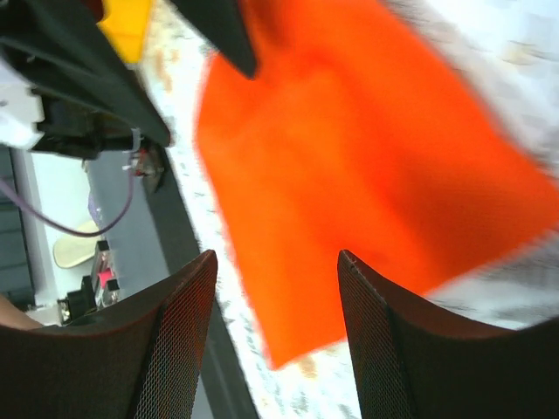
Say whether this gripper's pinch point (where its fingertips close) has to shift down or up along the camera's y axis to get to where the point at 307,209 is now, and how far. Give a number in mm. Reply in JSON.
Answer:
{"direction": "up", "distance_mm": 21}

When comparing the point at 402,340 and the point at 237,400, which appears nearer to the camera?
the point at 402,340

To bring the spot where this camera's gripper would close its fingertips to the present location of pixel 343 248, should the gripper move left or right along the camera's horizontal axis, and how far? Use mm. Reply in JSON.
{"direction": "right", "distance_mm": 40}

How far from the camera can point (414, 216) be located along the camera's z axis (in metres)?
0.170

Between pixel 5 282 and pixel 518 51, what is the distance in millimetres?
2546

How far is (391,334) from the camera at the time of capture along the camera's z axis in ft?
0.254

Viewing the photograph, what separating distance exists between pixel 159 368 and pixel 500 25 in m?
0.179

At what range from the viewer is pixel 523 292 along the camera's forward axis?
0.149m

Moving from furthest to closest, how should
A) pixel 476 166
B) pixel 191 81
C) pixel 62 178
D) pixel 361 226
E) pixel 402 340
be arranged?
pixel 62 178, pixel 191 81, pixel 361 226, pixel 476 166, pixel 402 340

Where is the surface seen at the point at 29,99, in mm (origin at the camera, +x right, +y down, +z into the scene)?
(-298, -136, 403)

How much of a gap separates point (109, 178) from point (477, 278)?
30.48 inches

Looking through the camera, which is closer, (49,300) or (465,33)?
(465,33)

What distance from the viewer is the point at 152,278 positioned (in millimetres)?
595

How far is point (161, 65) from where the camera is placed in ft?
1.438

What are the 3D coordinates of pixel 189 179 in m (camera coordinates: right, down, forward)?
(-0.109, -0.041, 0.414)

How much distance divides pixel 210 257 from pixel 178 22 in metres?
0.351

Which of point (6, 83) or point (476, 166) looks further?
point (6, 83)

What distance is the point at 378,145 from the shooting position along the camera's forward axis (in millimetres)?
177

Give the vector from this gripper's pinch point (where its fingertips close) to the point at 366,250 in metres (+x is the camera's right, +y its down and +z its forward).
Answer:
(0.050, 0.002, 0.045)

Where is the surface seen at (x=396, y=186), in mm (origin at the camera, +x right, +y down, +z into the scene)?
(59, -14, 174)

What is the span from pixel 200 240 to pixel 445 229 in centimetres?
30.6

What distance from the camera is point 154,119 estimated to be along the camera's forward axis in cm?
15.8

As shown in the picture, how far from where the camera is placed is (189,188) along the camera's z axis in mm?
415

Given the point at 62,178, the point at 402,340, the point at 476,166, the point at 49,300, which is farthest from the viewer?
the point at 62,178

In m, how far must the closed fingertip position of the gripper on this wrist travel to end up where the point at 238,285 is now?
0.213

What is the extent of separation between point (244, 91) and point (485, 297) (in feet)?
0.661

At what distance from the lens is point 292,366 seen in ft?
0.970
